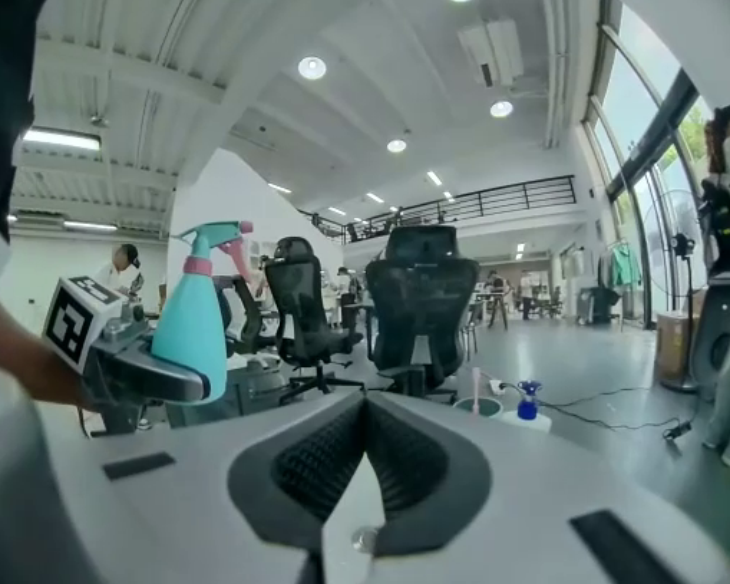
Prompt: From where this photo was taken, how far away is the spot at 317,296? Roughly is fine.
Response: 4ft.

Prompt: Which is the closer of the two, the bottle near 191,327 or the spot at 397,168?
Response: The bottle near 191,327.

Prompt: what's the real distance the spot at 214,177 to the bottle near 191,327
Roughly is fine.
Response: 13ft.

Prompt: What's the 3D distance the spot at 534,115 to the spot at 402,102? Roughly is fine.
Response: 10ft.

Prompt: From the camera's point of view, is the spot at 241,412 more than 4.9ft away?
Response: No.

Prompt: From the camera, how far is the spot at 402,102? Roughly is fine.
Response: 12ft.

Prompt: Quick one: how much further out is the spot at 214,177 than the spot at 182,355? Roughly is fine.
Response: 9ft.

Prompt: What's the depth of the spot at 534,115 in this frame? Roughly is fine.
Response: 11ft.

